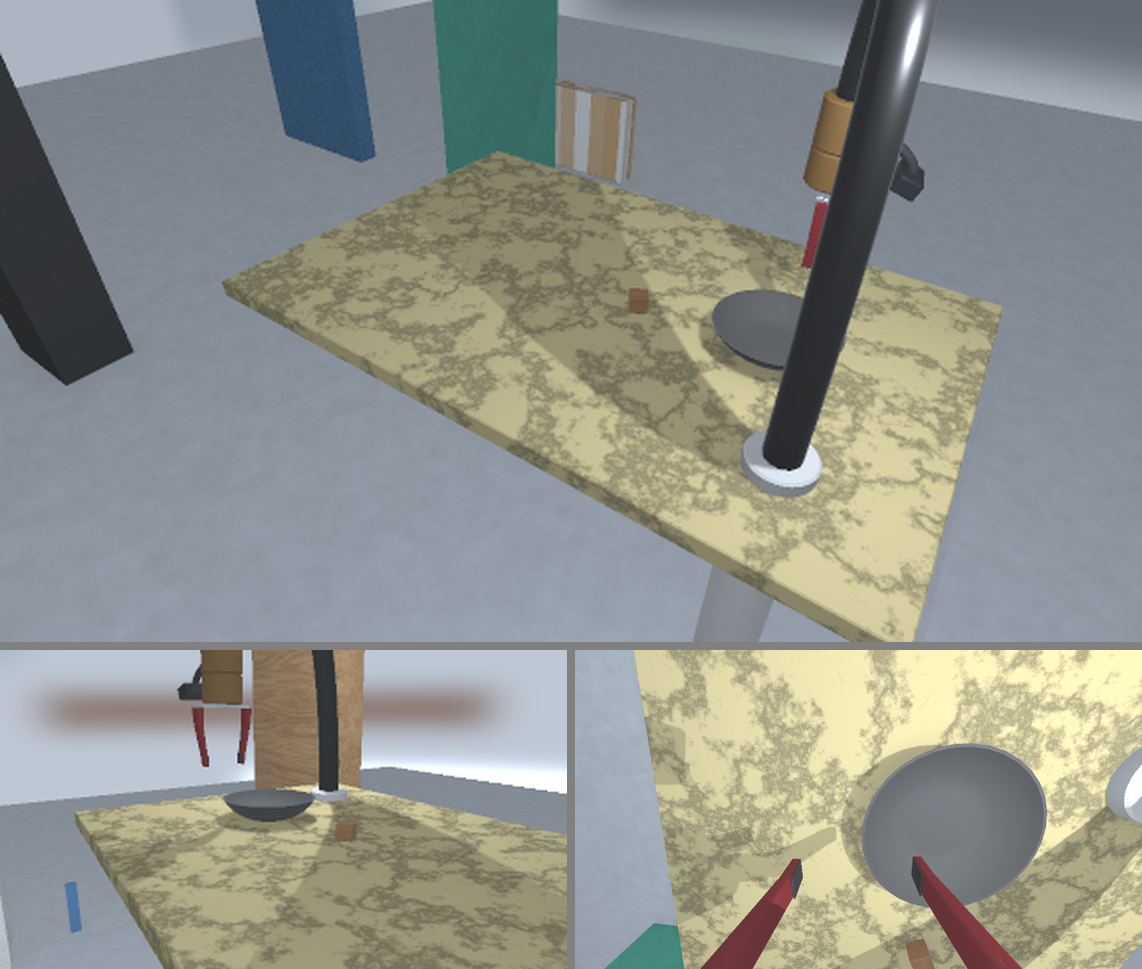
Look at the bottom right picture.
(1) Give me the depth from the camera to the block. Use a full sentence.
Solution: The block has a depth from the camera of 29.9 centimeters.
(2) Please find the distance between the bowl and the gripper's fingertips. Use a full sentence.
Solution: From the fingertips, the distance to the bowl comes to 15.9 centimeters.
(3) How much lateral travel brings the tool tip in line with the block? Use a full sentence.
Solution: The left/right displacement of the block relative to the tool tip is 8.9 centimeters right.
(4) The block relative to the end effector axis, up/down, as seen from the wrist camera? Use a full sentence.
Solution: Viewed through the wrist-mounted camera, the block is displaced vertically from the gripper's boresight by 21.1 centimeters down.
